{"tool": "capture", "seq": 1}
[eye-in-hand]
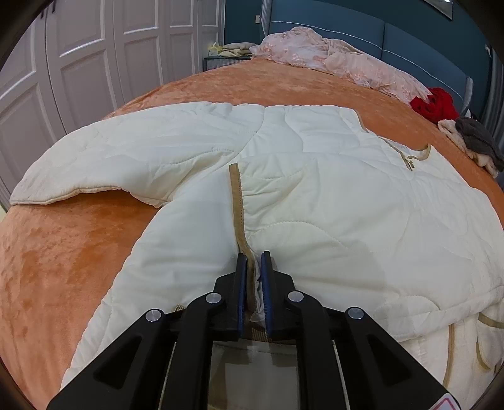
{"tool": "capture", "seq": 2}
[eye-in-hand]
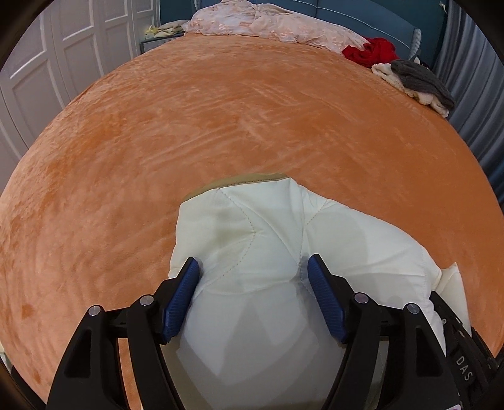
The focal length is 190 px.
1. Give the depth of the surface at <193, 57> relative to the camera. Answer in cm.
43 cm
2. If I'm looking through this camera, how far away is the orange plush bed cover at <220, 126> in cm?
24 cm
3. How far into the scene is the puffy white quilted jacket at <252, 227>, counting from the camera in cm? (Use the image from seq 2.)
12 cm
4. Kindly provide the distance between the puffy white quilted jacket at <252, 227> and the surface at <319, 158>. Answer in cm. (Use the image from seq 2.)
15 cm
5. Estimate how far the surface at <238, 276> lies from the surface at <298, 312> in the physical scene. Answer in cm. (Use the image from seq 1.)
3 cm
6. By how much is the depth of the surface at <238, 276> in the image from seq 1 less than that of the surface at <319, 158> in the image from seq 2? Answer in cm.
13 cm
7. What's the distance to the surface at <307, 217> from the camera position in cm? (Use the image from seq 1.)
13 cm
